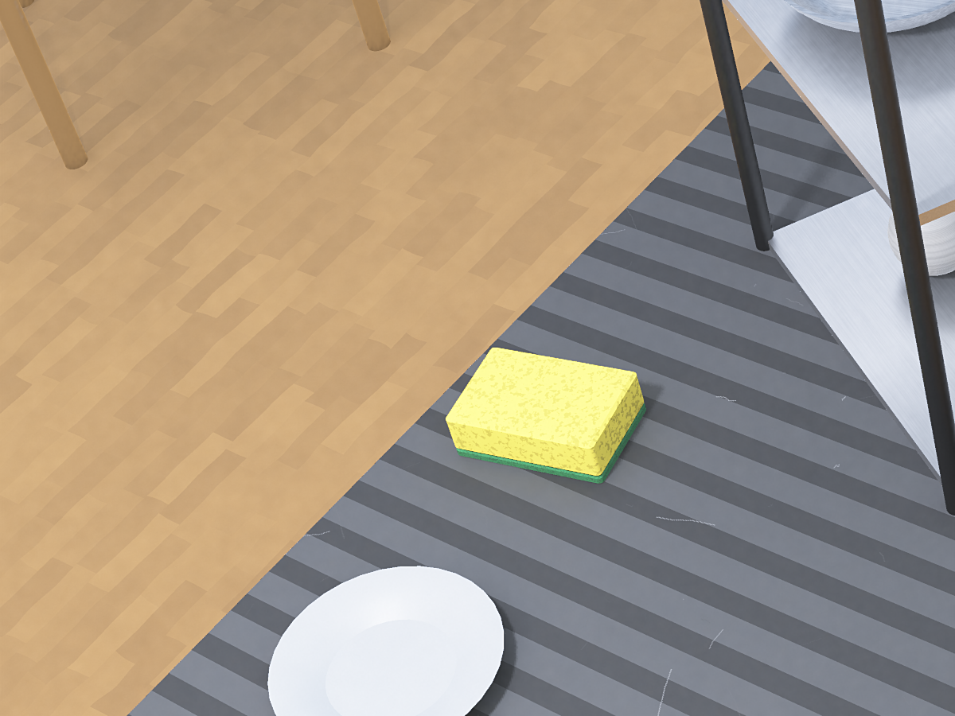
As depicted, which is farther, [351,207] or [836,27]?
[351,207]

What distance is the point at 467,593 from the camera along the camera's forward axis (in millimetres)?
1568

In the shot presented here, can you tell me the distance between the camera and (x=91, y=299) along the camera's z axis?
9.458 ft

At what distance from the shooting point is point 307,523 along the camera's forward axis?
2.545 metres

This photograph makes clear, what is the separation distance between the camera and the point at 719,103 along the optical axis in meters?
2.865

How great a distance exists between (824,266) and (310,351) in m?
1.093

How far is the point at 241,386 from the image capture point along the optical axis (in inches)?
106.93

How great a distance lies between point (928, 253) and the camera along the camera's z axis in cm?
164.6

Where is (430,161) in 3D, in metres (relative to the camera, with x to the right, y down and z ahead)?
(-0.051, -0.218, 2.915)

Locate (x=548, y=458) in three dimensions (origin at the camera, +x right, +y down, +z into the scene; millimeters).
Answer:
(44, 62, 1634)

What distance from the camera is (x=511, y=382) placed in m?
1.665

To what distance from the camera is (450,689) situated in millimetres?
1529

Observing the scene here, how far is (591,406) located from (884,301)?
20.3 cm

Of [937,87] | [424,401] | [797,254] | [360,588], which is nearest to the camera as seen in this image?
[937,87]

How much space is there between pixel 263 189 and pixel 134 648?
66.6 cm

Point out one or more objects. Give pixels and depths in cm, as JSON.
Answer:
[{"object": "sponge", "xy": [547, 414], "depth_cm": 163.6}]

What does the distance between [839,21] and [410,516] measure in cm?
41.3

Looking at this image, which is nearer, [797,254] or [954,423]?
[954,423]
